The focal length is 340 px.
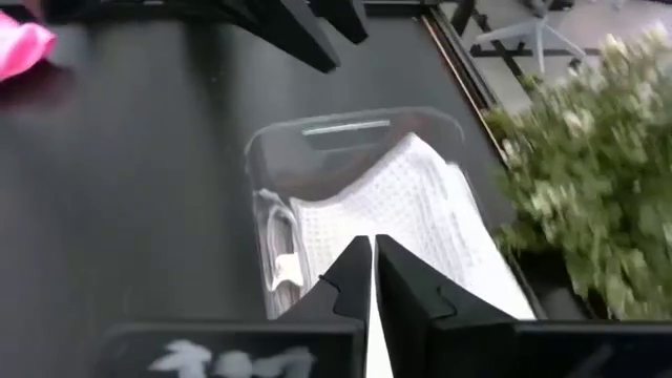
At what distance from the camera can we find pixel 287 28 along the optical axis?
0.495 ft

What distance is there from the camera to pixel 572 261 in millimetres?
200

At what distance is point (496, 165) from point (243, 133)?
0.295m

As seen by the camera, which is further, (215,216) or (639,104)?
(215,216)

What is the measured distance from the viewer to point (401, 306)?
0.244 feet

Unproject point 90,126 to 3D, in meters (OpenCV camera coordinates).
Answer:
(-0.267, -0.071, 0.364)

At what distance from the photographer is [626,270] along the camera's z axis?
0.575ft

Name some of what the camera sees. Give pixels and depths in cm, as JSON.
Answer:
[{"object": "light grey towel", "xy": [389, 219], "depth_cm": 27.0}]

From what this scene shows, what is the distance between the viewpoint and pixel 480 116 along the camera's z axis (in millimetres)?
437

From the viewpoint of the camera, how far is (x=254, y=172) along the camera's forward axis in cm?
35.4

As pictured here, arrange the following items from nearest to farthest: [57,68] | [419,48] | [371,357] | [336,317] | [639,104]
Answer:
[336,317] < [639,104] < [371,357] < [57,68] < [419,48]

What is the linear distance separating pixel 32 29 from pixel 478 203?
53.4 cm

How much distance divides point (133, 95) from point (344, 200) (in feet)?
0.956

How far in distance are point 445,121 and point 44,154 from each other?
0.445 metres

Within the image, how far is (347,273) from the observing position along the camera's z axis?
0.076 meters

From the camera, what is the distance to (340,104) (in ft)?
1.398

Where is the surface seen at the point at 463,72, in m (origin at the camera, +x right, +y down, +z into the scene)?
(0.178, -0.168, 0.480)

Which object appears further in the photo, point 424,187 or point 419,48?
point 419,48
